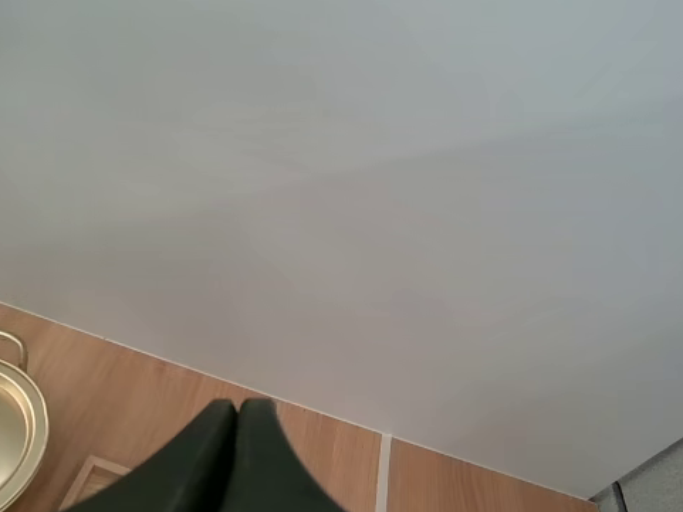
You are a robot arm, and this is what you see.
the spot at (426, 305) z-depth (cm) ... 50.3
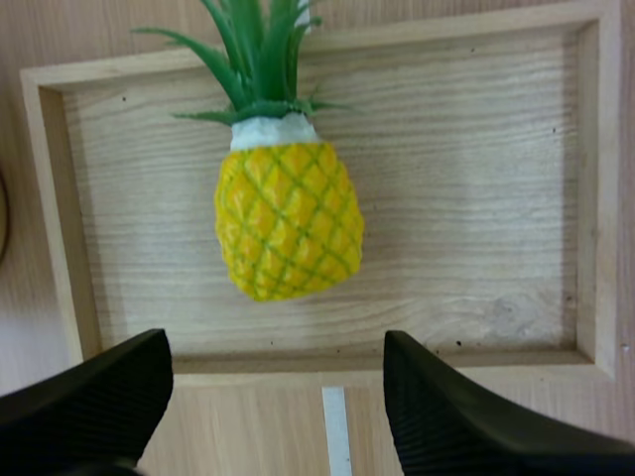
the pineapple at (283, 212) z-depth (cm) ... 13.2
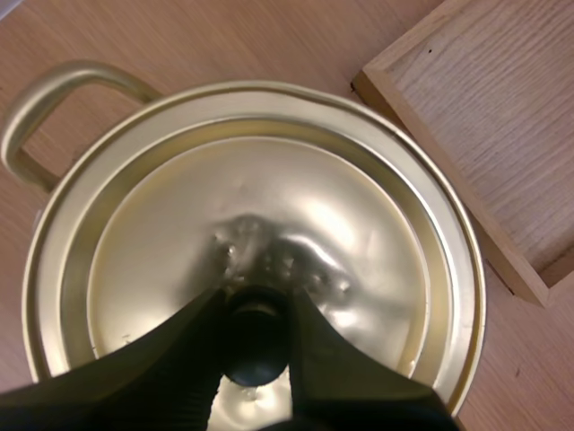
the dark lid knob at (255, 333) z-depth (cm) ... 11.2
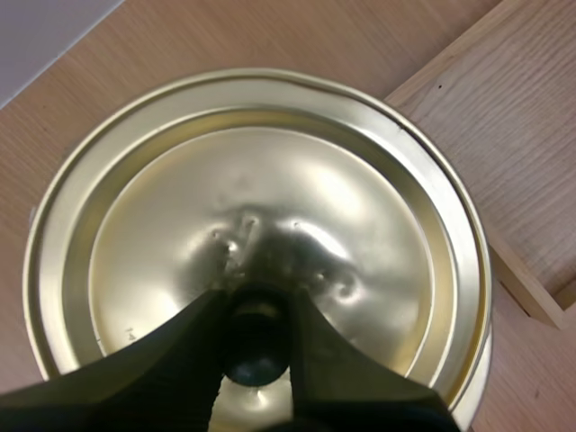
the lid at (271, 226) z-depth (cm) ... 13.4
